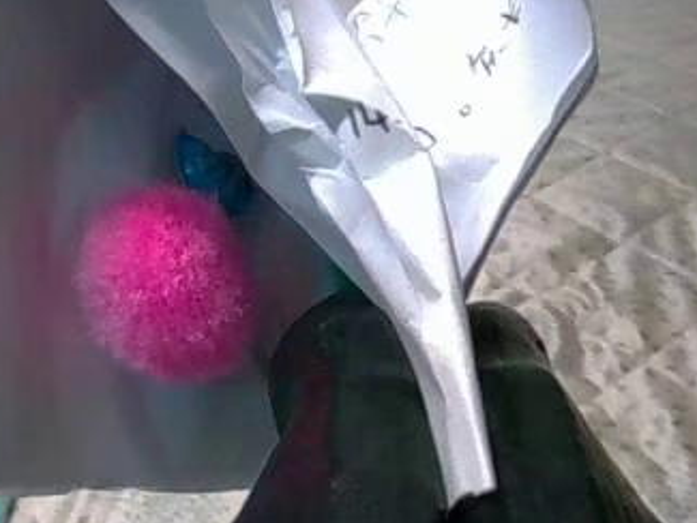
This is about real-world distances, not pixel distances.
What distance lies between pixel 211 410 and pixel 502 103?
0.053 metres

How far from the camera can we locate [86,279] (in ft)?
0.376

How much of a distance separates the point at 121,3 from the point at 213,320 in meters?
0.038

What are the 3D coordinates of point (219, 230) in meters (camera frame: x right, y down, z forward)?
(-0.016, -0.004, 0.106)

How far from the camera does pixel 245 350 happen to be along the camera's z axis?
108 millimetres

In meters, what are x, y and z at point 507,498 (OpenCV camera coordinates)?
(0.011, 0.017, 0.062)

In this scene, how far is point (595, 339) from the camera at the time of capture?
58.8cm

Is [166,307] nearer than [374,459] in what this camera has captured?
No

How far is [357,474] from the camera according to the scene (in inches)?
2.38

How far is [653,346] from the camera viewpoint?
1.900 ft

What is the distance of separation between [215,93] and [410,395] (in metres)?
0.040

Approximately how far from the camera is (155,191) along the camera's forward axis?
0.108 meters

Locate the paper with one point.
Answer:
(86,114)

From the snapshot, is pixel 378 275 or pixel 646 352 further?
pixel 646 352

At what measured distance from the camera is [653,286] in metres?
0.626

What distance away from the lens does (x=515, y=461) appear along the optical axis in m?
0.064

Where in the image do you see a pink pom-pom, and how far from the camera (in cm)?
(166, 279), 10.6 cm

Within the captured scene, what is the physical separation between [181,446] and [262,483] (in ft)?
0.171

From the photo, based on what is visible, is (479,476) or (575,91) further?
(575,91)
